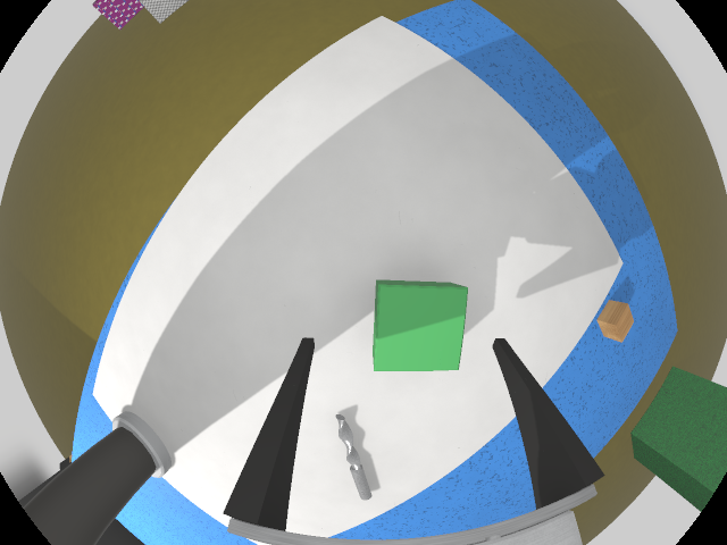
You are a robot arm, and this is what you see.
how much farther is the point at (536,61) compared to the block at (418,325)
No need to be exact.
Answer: 22 mm
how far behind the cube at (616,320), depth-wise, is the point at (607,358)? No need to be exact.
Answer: 26 mm
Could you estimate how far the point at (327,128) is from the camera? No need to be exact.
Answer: 165 mm
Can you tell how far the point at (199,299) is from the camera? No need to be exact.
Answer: 172 mm
